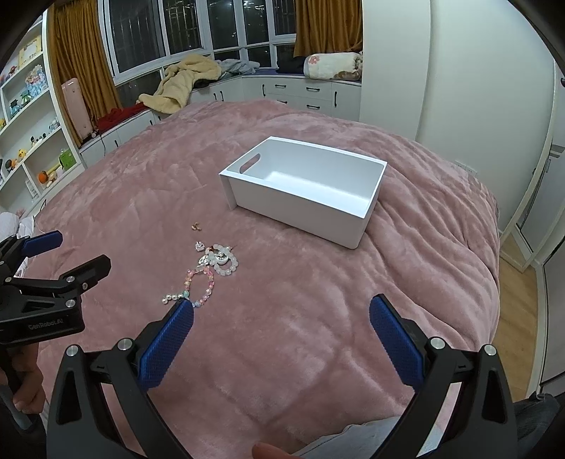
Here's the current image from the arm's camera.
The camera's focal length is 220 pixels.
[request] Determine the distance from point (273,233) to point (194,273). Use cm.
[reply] 17.1 cm
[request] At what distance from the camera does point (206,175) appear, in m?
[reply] 0.569 m
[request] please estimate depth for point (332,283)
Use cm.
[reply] 33.2 cm
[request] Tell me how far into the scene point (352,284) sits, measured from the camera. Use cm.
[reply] 32.6 cm
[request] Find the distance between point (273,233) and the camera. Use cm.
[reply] 42.3 cm
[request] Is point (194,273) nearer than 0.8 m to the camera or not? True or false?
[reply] True
